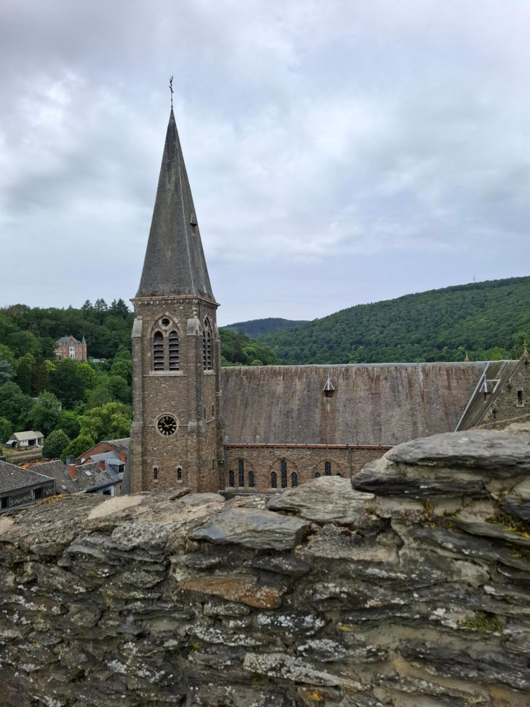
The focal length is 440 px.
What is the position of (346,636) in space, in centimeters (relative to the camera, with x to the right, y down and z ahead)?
(99, 344, 536)

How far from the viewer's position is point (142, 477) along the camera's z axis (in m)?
23.9

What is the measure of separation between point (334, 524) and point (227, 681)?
2514 millimetres

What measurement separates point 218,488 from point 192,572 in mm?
20432

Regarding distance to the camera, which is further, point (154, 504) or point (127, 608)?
point (154, 504)

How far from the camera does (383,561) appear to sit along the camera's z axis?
525 cm

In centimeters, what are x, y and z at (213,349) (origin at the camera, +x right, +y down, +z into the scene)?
(-305, -26, 2619)

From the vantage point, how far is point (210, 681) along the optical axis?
5.95 meters

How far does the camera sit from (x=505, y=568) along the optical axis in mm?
4762

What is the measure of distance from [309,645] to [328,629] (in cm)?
32

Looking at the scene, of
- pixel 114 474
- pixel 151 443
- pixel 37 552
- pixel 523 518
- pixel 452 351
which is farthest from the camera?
pixel 452 351

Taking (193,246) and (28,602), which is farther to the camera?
(193,246)

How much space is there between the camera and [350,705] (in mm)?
5305

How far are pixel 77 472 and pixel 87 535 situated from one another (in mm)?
36048

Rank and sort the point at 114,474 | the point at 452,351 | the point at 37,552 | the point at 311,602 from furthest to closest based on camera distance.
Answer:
1. the point at 452,351
2. the point at 114,474
3. the point at 37,552
4. the point at 311,602

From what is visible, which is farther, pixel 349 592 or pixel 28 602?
pixel 28 602

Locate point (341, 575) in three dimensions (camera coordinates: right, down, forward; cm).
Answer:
(95, 273, 544)

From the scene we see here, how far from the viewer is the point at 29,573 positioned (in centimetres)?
697

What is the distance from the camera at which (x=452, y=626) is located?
4.89 meters

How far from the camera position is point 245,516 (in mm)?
6293

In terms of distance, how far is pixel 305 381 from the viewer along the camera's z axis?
27.7 m

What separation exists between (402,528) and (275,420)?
70.3 ft

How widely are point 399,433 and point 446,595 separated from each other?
20554mm
